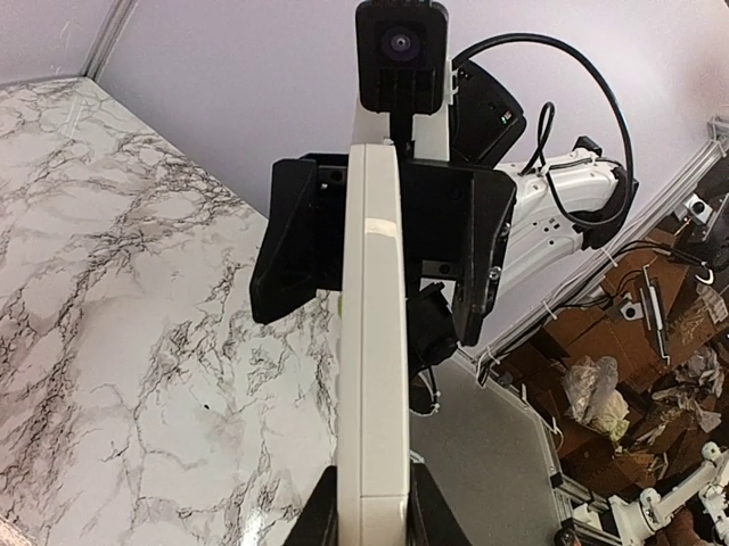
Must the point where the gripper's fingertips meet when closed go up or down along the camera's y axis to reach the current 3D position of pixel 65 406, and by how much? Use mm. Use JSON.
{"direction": "down", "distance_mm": 45}

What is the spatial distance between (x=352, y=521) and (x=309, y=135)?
62.8 centimetres

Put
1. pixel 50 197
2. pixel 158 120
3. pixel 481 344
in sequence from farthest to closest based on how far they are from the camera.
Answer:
pixel 481 344 → pixel 158 120 → pixel 50 197

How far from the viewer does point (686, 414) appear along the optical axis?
7.752 feet

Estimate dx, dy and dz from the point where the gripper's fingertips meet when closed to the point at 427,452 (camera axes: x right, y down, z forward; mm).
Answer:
(75, 181, 394)

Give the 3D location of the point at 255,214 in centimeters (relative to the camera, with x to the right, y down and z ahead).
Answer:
(-19.5, -11.2, 62.1)

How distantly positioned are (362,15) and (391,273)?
111 millimetres

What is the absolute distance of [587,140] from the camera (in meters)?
0.407

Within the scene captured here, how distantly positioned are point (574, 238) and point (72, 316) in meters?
0.555

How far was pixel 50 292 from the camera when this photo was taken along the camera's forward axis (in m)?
0.271

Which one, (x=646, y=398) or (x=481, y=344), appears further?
(x=646, y=398)

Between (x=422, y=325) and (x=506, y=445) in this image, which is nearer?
(x=422, y=325)

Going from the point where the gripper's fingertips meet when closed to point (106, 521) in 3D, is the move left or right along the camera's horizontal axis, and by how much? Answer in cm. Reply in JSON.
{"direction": "left", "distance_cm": 18.8}

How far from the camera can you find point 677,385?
92.03 inches

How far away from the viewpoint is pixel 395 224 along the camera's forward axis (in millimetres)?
100

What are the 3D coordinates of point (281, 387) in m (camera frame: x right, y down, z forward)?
(-0.099, 0.117, 0.407)

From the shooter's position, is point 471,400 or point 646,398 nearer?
point 471,400

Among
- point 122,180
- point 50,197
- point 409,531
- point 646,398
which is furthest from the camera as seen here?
point 646,398

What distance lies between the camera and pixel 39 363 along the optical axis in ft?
0.742

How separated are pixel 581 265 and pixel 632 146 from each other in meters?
0.251

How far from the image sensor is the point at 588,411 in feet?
5.680

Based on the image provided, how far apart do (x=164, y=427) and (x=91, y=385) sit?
7.2cm

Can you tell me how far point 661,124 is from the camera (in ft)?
1.711

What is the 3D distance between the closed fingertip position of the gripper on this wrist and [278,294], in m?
0.072

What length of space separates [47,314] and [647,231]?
2.920 feet

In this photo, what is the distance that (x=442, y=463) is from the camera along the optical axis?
1.605 ft

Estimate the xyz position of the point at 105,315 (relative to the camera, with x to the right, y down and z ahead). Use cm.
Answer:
(-25.3, 3.3, 30.4)
